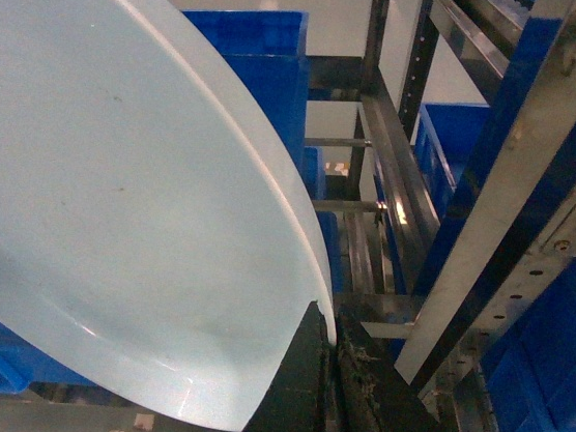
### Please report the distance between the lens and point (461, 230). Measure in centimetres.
Roughly 33.7 cm

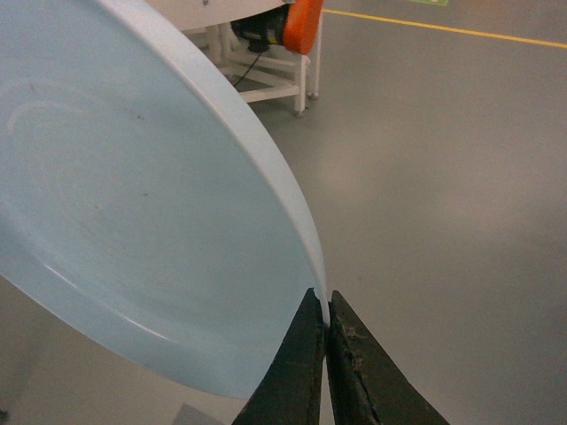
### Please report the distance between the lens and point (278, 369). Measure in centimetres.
Roughly 6.8 cm

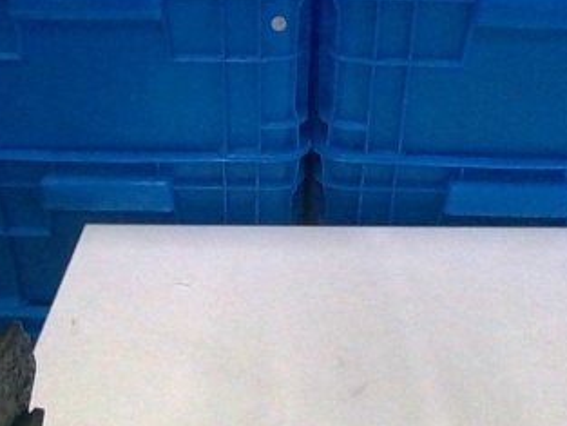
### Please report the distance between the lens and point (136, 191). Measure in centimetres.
Roughly 56.6 cm

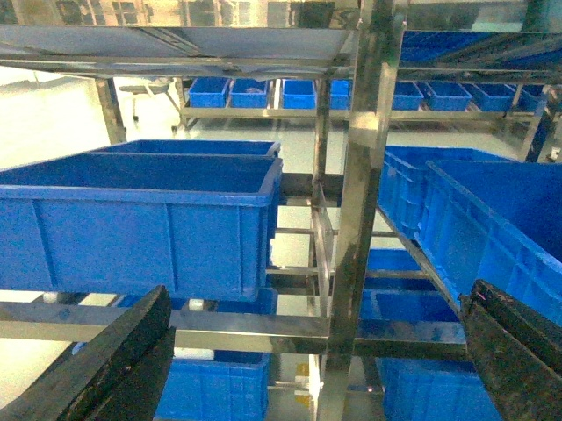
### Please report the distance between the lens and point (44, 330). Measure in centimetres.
Roughly 50.8 cm

